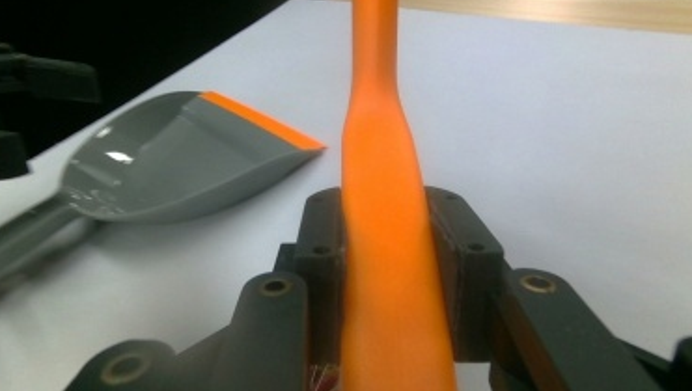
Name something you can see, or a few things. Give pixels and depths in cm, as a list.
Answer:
- handle [383,254]: 8.3 cm

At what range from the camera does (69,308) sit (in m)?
0.243

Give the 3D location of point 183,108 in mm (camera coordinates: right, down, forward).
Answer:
(-151, -81, 375)

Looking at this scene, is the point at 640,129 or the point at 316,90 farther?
the point at 316,90

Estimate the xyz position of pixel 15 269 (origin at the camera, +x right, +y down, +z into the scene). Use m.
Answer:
(-0.234, 0.052, 0.284)

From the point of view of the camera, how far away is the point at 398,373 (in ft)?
0.226

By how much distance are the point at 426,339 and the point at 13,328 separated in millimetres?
280

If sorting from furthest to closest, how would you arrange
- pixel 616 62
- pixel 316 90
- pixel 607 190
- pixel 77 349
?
1. pixel 316 90
2. pixel 616 62
3. pixel 77 349
4. pixel 607 190

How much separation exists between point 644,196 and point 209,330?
0.221m

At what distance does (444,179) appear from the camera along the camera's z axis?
0.234 meters

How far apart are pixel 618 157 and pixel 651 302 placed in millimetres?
85

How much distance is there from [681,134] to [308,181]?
20.8 centimetres

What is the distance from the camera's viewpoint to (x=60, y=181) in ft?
0.911

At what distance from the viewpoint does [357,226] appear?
0.087m

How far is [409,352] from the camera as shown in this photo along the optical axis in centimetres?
7.1

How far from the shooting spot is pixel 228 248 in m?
0.242

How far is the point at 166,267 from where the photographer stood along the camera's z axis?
0.245m

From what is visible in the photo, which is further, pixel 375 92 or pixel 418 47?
pixel 418 47
